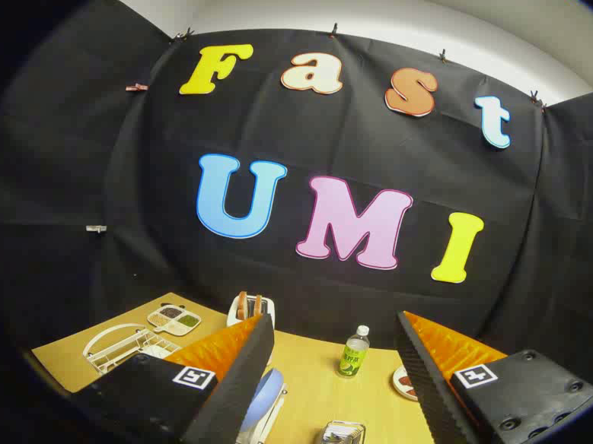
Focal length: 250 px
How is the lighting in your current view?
Bright, with a washed-out area at the top.
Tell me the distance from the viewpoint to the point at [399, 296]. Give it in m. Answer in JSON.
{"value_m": 0.786}
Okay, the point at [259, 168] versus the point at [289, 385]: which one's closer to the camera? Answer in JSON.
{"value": "point at [289, 385]"}
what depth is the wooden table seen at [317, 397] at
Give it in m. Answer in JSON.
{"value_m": 0.449}
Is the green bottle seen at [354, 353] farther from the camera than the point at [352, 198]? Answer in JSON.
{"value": false}
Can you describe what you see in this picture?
My gripper's two black and orange fingers reach over a light wooden table holding a bottle and various other items, in front of a black cloth backdrop with colourful letters spelling 'Fast UMI'.
